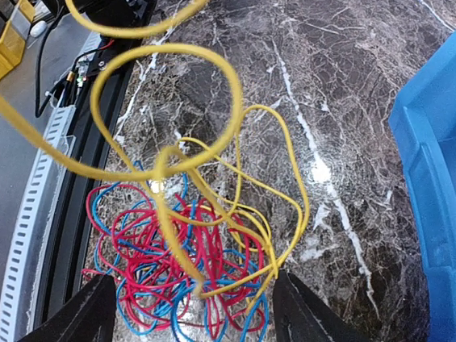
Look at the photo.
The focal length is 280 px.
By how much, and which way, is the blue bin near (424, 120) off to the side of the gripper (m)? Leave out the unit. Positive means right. 0.140
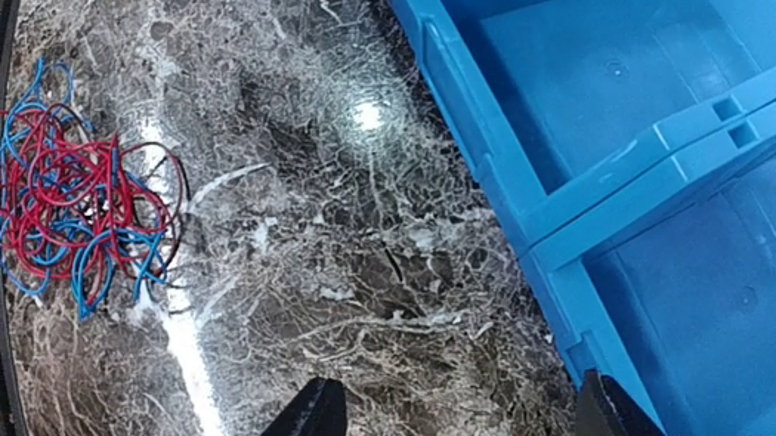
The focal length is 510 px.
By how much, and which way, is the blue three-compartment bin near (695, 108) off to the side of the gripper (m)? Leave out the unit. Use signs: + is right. 0.077
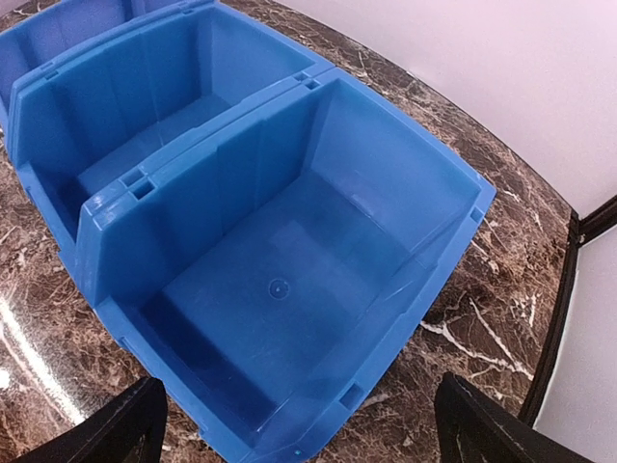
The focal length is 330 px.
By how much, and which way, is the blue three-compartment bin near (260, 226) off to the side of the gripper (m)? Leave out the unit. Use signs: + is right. -0.034
